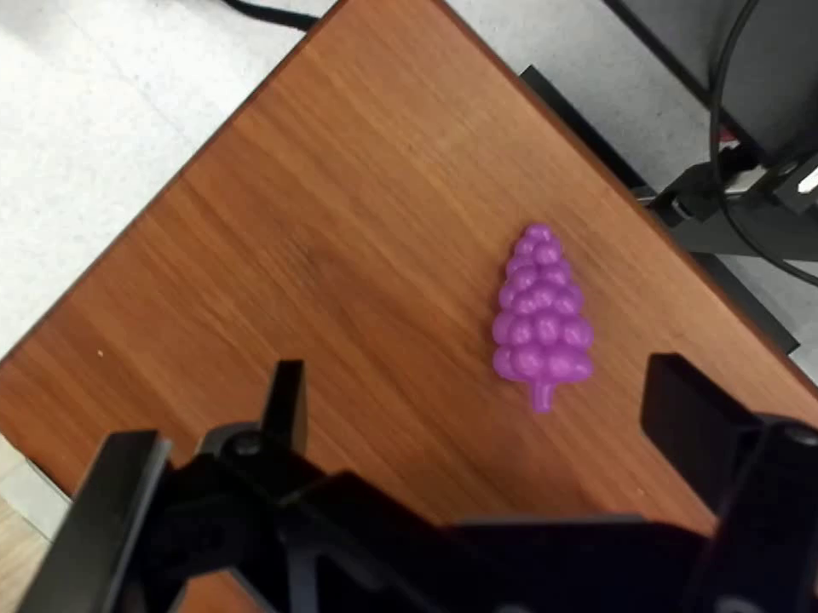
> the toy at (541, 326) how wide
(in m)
0.037
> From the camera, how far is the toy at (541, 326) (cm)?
26.6
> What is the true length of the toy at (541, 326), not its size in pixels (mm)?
86
